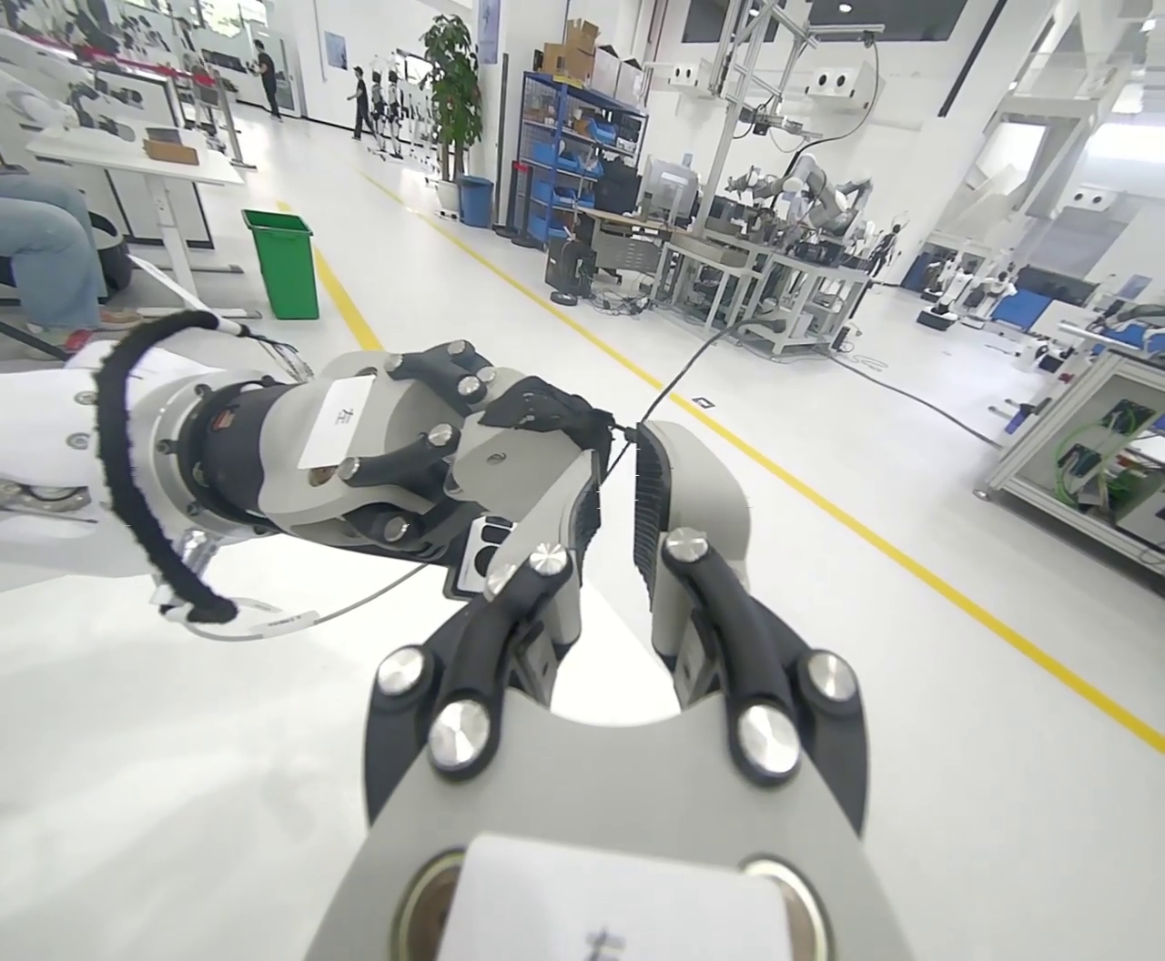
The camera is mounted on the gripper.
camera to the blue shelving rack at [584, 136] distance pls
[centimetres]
Around 429.8 cm

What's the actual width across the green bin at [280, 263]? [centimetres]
Around 26.1 cm

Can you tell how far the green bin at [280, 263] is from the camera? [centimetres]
Around 208.9 cm

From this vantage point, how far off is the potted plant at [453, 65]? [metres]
Around 4.411 m

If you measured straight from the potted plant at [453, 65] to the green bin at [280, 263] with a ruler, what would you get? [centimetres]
Around 397.4 cm

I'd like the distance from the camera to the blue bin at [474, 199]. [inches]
Around 192.5 in

